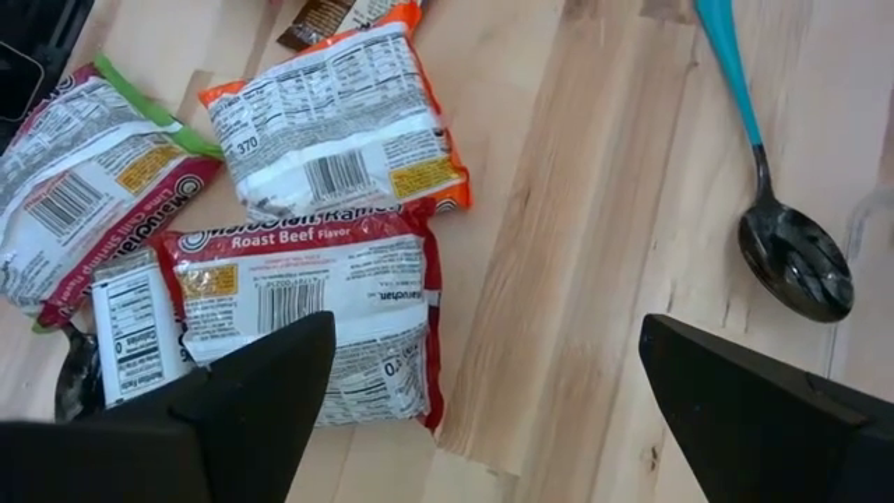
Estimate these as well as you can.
[request] Would the jaws have to travel up or down in the wrist-cam image to be aimed directly at the orange-edged packet at pixel (x=333, y=134)?
[reply] up
[request] Would the hand remain short of the orange-edged packet at pixel (x=333, y=134) following a 6.9 cm forward move along its axis? (yes/no)
[reply] yes
[request] How far must the arm move sideways so the gripper is aligned with the spoon at pixel (x=796, y=260) in cm? Number only. Positive means right.
[reply] 14.7
[request] After a 7 cm push forward along its pointing axis, is the end effector still shy of the spoon at pixel (x=796, y=260)? (yes/no)
[reply] yes
[request] Tell me the sideways distance I'd have to cover to line up with the orange-edged packet at pixel (x=333, y=134). In cm, please. Number only. Count right as positive.
[reply] -7.0
